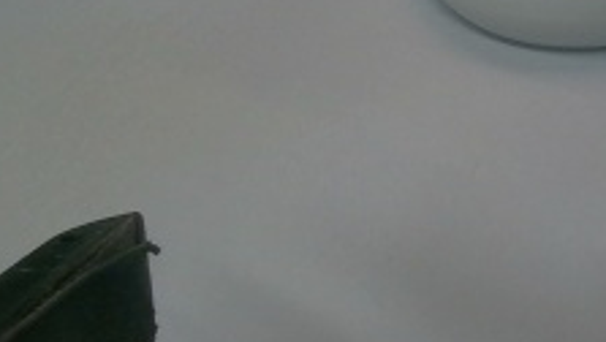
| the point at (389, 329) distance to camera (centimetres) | 13.8 |
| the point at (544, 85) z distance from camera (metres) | 0.178 |
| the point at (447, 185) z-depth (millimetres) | 162 |
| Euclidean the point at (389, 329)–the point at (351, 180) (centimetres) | 5.0 |
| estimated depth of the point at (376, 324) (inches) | 5.5 |
